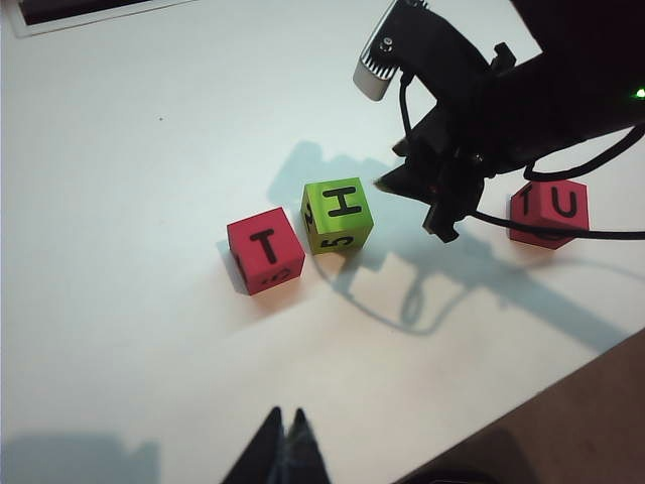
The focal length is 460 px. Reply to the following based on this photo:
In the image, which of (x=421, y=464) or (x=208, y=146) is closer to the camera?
(x=421, y=464)

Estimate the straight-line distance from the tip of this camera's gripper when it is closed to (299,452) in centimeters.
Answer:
1.2

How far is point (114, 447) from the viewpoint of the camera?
1.137 ft

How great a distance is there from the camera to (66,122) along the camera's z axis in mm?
453

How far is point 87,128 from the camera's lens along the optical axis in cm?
45.3

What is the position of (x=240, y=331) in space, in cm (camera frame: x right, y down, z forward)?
(-7.8, 7.6, 39.5)

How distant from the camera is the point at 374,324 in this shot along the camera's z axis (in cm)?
41.5

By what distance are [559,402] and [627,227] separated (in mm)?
836

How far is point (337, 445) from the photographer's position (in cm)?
37.0

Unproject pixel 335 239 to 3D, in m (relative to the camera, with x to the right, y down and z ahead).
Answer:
(0.003, -0.003, 0.408)

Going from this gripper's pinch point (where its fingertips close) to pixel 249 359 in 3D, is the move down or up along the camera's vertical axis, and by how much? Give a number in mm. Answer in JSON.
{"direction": "down", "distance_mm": 60}

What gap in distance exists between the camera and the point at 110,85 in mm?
478

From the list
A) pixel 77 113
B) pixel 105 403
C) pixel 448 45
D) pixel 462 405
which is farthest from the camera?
pixel 77 113

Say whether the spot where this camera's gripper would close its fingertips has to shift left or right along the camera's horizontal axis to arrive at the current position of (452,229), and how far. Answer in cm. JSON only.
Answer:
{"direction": "right", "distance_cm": 8.5}

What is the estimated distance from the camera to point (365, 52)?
0.287 m

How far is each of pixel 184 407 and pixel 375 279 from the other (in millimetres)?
197

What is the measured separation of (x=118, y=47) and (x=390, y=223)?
351mm

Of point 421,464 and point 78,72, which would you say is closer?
point 421,464

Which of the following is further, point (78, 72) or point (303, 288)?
point (78, 72)

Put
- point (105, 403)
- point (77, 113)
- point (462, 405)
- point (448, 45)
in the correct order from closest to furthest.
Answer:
point (448, 45), point (105, 403), point (462, 405), point (77, 113)

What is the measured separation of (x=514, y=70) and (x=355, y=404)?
0.277m

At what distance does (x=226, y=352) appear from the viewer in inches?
15.21

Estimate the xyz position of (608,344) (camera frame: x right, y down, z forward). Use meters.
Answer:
(0.265, 0.097, 0.441)

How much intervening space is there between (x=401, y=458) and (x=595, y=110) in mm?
289

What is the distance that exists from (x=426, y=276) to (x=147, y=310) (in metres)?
0.255

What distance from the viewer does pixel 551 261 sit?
47.0cm

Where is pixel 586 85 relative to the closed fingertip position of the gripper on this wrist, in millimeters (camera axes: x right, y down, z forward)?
(137, -117, 136)
